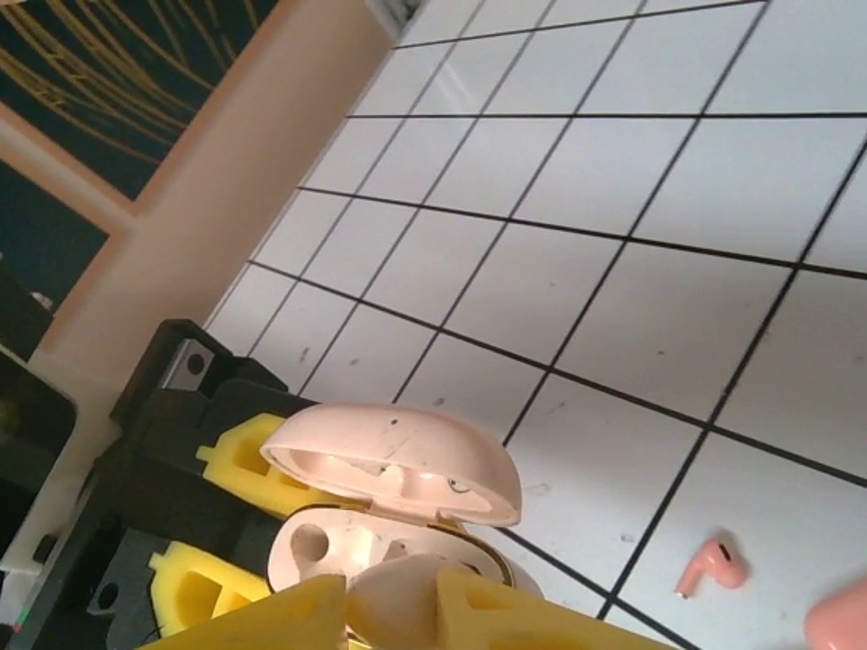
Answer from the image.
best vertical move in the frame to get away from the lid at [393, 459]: down
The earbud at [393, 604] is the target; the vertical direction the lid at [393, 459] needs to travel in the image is down.
